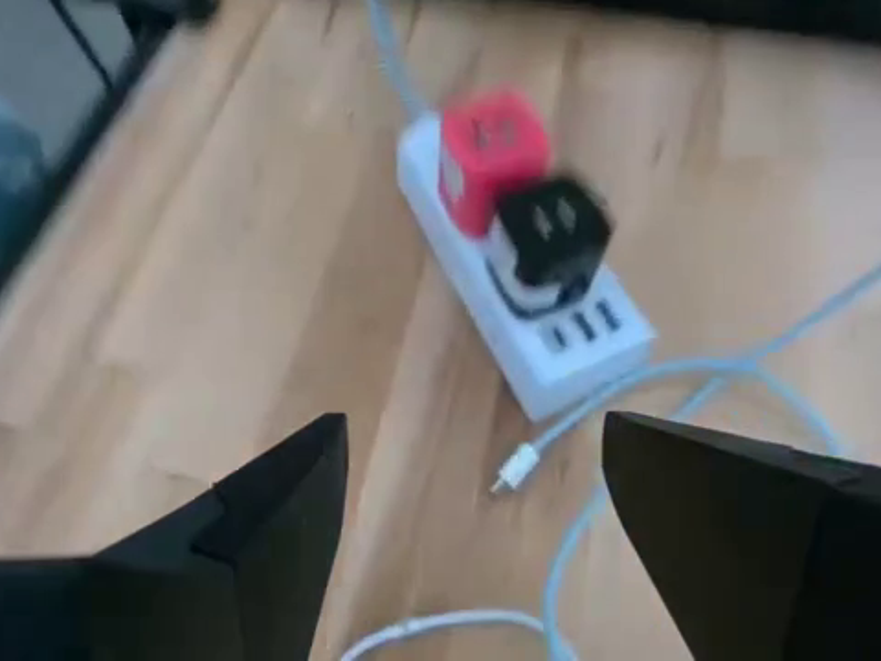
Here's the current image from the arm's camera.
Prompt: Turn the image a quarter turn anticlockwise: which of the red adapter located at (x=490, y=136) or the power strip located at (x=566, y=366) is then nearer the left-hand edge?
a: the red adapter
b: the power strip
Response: a

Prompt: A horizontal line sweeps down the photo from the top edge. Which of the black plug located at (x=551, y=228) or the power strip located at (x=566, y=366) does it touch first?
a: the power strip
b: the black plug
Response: b

